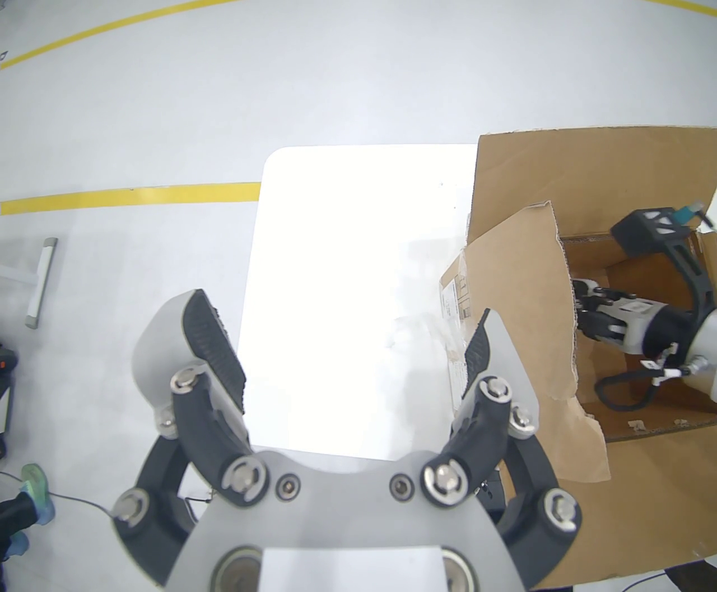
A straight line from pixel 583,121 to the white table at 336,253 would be 1.48 m long.
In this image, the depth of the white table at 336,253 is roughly 0.51 m.
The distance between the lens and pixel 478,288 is 0.31 m.
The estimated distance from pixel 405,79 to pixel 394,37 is 0.30 m.
